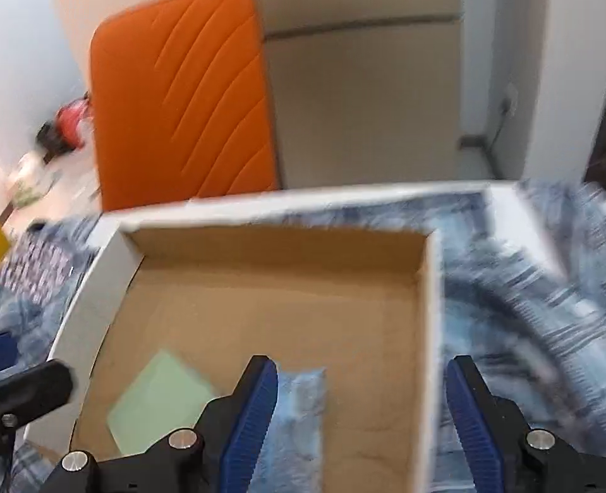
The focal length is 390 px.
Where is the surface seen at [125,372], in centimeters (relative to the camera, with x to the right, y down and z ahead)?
(-12.8, 8.6, 24.4)

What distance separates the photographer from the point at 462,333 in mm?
216

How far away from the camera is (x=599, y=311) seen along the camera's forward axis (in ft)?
0.625

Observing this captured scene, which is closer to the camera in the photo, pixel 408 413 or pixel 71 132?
pixel 408 413

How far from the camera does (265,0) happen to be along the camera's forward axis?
0.736 meters

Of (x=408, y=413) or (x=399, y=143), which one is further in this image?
(x=399, y=143)

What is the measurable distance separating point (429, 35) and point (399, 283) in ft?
2.441

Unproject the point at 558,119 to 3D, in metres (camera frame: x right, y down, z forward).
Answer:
(0.721, -0.384, 0.902)

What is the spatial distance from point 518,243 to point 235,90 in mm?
365

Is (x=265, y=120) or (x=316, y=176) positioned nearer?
(x=265, y=120)

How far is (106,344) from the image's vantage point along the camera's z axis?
26.4 centimetres

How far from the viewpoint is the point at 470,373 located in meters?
0.095

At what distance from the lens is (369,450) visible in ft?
0.599

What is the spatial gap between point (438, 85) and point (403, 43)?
0.141 meters

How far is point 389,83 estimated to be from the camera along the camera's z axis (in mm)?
856

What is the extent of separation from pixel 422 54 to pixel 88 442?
91.5cm

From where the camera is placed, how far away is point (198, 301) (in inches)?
10.64

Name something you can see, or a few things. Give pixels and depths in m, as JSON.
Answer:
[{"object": "light blue packet", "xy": [293, 444], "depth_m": 0.166}, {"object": "blue plaid shirt", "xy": [571, 343], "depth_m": 0.162}, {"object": "shallow cardboard box", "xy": [429, 343], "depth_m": 0.176}, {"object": "orange chair", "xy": [186, 90], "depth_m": 0.490}, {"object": "flat green pouch", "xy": [160, 400], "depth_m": 0.218}]
